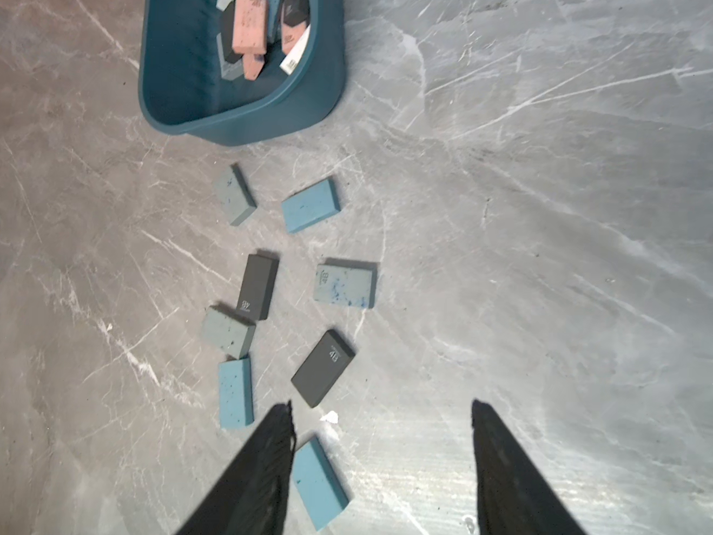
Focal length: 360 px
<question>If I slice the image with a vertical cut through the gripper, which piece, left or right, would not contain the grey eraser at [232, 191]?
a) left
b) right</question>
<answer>b)</answer>
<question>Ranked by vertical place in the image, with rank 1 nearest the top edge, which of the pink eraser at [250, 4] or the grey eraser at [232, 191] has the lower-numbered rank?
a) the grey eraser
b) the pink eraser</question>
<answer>b)</answer>
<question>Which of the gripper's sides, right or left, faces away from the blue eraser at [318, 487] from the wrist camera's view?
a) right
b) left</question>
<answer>a)</answer>
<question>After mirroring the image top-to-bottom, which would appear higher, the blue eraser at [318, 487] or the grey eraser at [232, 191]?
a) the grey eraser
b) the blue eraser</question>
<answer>b)</answer>
